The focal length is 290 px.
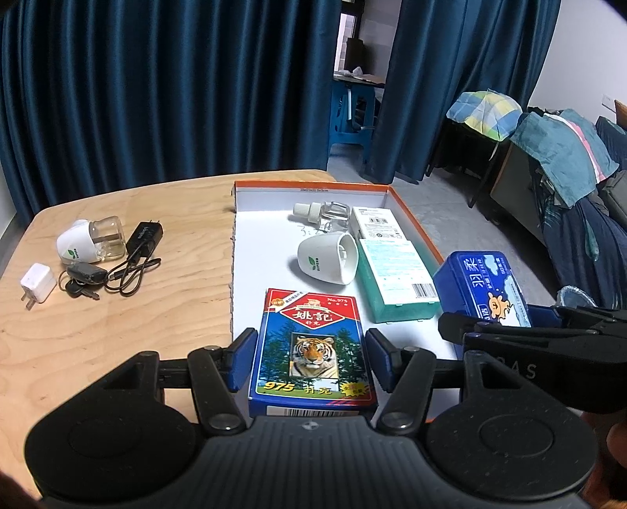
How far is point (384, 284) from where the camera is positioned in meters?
0.293

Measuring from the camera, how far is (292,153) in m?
1.144

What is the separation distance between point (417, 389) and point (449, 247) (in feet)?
3.843

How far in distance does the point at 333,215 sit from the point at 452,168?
1772mm

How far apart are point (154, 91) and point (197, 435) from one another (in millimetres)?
1114

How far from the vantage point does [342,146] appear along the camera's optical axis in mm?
1736

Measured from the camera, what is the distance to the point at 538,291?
98.1 centimetres

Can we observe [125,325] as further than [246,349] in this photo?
Yes

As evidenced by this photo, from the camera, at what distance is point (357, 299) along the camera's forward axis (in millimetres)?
315

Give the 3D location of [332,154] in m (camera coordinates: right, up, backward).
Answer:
(0.115, 0.665, -1.630)

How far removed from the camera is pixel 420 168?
1431mm

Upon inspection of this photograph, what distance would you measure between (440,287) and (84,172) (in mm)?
1147

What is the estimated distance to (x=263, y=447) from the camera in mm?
52

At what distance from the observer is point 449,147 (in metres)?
1.606

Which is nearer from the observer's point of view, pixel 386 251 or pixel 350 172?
pixel 386 251

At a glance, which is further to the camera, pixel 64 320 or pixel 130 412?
pixel 64 320

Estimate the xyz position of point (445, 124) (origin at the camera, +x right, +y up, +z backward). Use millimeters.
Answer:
(754, 809, -1396)

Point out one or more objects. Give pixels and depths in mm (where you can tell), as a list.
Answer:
- card box (311, 348): 144 mm
- clear glass refill bottle (321, 213)
- white plastic diffuser shell (327, 260): 293 mm
- white carton (378, 229): 371 mm
- green carton (396, 280): 298 mm
- shallow orange-rimmed cardboard tray (412, 219): 372 mm
